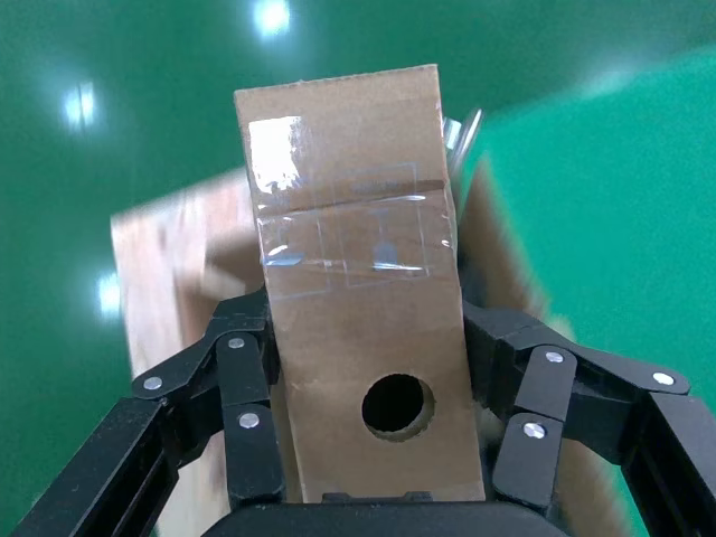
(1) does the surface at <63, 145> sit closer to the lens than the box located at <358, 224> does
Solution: No.
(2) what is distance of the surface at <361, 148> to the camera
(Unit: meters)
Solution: Somewhere near 0.136 m.
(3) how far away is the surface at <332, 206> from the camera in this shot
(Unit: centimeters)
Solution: Close to 13.6 cm.
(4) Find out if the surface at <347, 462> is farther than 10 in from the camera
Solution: No.
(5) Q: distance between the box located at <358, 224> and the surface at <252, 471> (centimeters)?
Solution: 7.4 cm or so.
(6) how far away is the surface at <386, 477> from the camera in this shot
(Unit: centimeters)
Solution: 14.5 cm.
